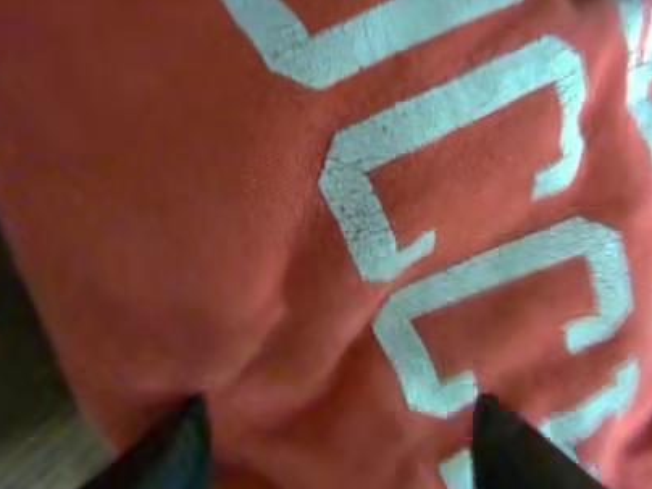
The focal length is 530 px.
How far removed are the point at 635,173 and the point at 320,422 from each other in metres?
0.078

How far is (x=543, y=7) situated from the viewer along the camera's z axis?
0.086 m

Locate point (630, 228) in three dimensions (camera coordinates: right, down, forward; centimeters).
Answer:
(6.1, -0.3, 10.3)

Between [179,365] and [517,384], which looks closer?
[179,365]

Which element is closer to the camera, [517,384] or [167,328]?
[167,328]

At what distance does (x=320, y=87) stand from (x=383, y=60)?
11 millimetres

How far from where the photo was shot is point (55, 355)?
0.095m

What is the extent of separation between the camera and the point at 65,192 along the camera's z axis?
75mm

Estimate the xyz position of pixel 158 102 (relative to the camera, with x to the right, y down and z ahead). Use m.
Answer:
(-0.023, -0.020, 0.073)

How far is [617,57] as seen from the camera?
3.76 inches

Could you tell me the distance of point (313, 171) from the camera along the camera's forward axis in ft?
0.259

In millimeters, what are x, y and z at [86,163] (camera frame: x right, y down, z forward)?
(-33, -11, 74)

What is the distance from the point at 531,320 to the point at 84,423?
87 mm

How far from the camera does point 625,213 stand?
0.102 meters

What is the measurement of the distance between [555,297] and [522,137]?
0.033 metres

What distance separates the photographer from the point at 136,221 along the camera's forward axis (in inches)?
2.97

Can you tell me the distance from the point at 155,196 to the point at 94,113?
0.045 ft

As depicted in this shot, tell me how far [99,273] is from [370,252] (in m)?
0.041

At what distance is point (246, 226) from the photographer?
0.077 meters

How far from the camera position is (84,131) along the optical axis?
0.240 feet
